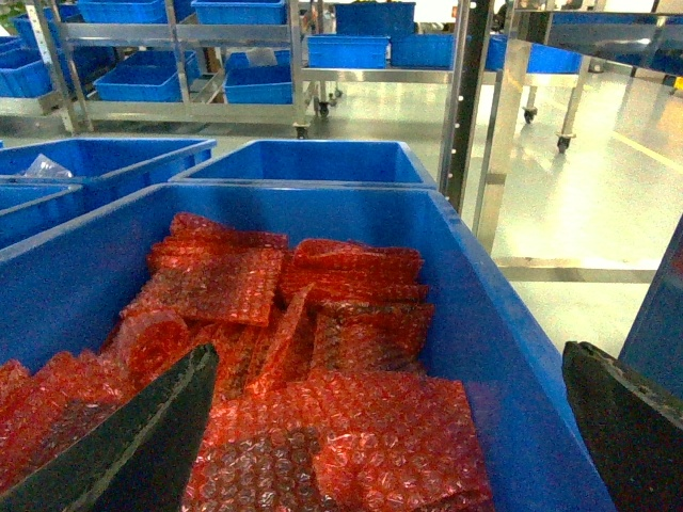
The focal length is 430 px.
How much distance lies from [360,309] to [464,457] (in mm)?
207

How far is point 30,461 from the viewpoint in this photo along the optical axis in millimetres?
211

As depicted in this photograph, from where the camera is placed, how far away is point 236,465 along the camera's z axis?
222mm

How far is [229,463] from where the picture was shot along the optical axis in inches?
8.79

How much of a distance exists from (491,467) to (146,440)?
0.203m

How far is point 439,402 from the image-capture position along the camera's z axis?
0.879 feet

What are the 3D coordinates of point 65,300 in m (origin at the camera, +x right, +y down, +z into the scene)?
(-0.227, 0.029, 0.342)

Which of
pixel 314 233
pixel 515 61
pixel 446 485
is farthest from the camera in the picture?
pixel 515 61

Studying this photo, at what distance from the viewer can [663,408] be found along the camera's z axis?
77mm

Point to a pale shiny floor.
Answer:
(598, 192)

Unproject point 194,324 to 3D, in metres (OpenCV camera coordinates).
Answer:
(-0.130, 0.051, 0.361)

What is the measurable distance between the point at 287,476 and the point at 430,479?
0.232ft

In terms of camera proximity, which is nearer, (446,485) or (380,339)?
(446,485)

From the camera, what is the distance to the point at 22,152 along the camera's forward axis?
82.4 centimetres

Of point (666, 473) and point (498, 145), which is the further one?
point (498, 145)

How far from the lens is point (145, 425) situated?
0.071m

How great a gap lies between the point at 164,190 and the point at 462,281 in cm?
37.1

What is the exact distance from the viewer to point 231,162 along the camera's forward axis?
75.8cm
